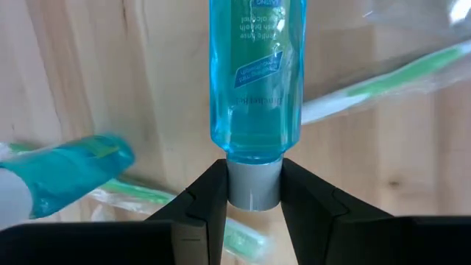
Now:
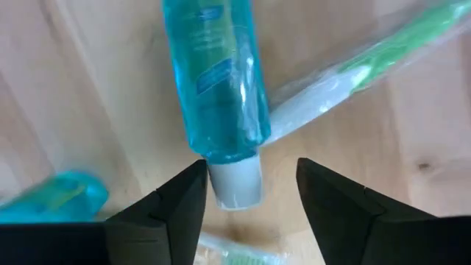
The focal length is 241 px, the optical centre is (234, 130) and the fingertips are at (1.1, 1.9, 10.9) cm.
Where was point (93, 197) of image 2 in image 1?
[123, 158]
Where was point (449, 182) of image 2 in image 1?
[412, 200]
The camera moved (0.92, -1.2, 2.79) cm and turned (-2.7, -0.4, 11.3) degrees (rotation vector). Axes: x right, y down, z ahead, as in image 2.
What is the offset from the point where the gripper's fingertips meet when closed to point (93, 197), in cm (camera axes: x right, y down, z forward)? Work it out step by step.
In image 1: (123, 158)
Lens distortion: small
Corrected for the turn = (123, 158) rotated by (2.7, 0.4, -11.3) degrees = (132, 167)
Shift in x = 132 − 93 = 39 px
Pixels from centre = 132 − 234 = -102 px
Depth = (focal length × move right − pixels from centre × move ahead) ÷ shift = (241 × 0.92 − (-102) × 2.79) ÷ 39 = (221.72 − (-284.58)) ÷ 39 = 506.3 ÷ 39 = 13.0 cm
Right of the camera = (x − centre x) × depth ÷ focal length = (93 − 234) × 13.0 ÷ 241 = -7.6 cm
Down from the camera = (y − centre y) × depth ÷ focal length = (197 − 130) × 13.0 ÷ 241 = 3.6 cm
Offset = (right, down, depth) − fingertips = (-7.6, 3.6, 13.0) − (1.1, 1.9, 10.9) = (-8.7, 1.7, 2.1) cm
Is that point where the fingertips would close? no
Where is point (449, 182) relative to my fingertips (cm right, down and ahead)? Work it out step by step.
In image 1: (412, 200)
Lens distortion: small
Corrected for the turn = (412, 200) rotated by (2.7, 0.4, -11.3) degrees = (422, 152)
Shift in y = 152 − 182 = -30 px
Pixels from centre = 152 − 130 = 22 px
Depth = (focal length × move down − pixels from centre × move ahead) ÷ shift = (241 × (-1.2) − 22 × 2.79) ÷ (-30) = (-289.2 − 61.38) ÷ (-30) = -350.58 ÷ (-30) = 11.7 cm
Right of the camera ≈ 10.6 cm
Down from the camera ≈ 2.5 cm
Offset = (right, down, depth) − fingertips = (10.6, 2.5, 11.7) − (1.1, 1.9, 10.9) = (9.5, 0.6, 0.8) cm
Is that point where the fingertips would close? no
